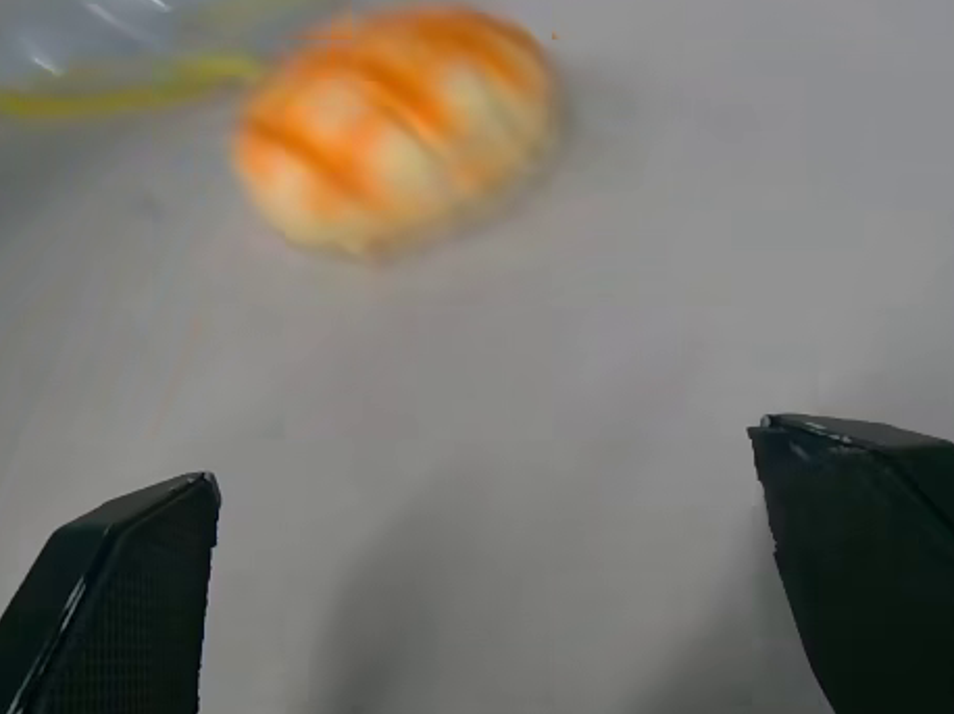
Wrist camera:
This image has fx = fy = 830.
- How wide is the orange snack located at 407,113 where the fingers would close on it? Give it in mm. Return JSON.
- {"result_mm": 88}
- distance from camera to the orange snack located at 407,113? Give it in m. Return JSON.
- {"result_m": 0.206}
